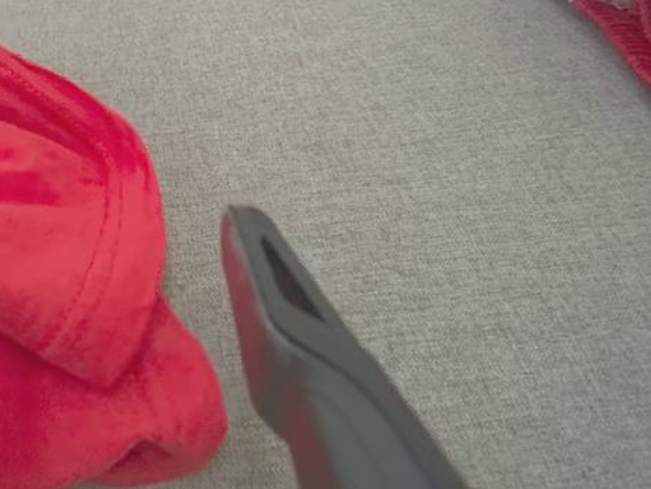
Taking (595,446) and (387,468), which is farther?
(595,446)

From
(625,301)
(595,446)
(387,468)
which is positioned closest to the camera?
(387,468)

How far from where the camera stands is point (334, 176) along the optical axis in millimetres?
226

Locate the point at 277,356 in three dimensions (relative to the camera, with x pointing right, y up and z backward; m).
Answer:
(-0.006, -0.014, -0.087)

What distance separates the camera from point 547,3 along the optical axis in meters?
0.309

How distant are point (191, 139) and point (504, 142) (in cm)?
10.0

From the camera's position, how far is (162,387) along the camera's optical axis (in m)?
0.169

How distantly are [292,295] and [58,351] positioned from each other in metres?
0.086

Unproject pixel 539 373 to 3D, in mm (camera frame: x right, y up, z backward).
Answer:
(50, -31, -192)

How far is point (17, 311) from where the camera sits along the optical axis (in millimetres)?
155

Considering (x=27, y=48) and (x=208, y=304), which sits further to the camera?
(x=27, y=48)

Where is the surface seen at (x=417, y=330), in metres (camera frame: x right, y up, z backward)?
(0.022, -0.022, -0.194)

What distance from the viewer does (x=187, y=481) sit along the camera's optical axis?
0.162 metres

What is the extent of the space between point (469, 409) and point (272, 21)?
0.583 ft

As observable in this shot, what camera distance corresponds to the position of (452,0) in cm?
30.8

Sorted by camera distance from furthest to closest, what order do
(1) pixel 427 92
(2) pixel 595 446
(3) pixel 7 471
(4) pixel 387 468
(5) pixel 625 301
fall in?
(1) pixel 427 92
(5) pixel 625 301
(2) pixel 595 446
(3) pixel 7 471
(4) pixel 387 468

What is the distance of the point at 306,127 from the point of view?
0.241 meters

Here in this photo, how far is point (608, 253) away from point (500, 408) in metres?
0.061

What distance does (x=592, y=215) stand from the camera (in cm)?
22.7

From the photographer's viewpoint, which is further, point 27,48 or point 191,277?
point 27,48

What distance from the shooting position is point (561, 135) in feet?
0.819

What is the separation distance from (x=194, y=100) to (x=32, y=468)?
0.144 meters

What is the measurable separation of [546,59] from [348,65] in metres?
0.070
